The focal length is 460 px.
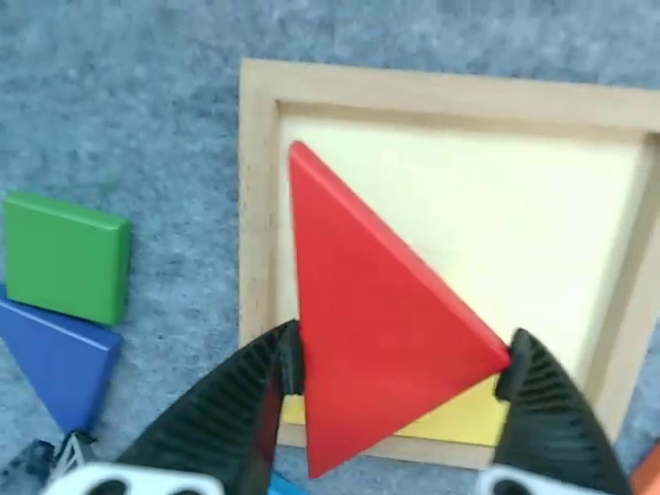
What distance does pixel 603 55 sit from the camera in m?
0.118

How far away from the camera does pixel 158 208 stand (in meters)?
0.141

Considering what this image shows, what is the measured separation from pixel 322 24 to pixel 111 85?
61mm

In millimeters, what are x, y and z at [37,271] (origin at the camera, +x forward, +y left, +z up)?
(140, 91, -7)

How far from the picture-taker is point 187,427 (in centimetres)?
8.4

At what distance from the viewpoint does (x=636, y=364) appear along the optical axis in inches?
5.35

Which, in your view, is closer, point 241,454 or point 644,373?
point 241,454

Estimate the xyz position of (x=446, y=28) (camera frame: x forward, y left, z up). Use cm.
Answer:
(11.9, -2.7, 5.6)

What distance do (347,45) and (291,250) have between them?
5.7 cm

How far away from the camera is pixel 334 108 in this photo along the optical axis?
0.401 ft

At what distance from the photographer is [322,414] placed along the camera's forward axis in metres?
0.129

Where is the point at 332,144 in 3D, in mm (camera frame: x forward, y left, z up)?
(127, 3, 28)

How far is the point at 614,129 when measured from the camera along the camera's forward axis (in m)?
0.121

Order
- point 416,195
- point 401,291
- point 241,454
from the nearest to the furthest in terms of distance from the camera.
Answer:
1. point 241,454
2. point 401,291
3. point 416,195

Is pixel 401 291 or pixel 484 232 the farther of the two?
pixel 484 232

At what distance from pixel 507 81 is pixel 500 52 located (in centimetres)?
1.0

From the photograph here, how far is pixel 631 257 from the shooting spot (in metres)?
0.127

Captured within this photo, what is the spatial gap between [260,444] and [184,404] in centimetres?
1.6

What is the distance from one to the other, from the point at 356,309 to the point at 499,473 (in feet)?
0.158

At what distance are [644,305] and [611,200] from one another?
0.102ft

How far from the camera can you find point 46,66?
0.130m

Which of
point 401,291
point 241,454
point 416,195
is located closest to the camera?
point 241,454
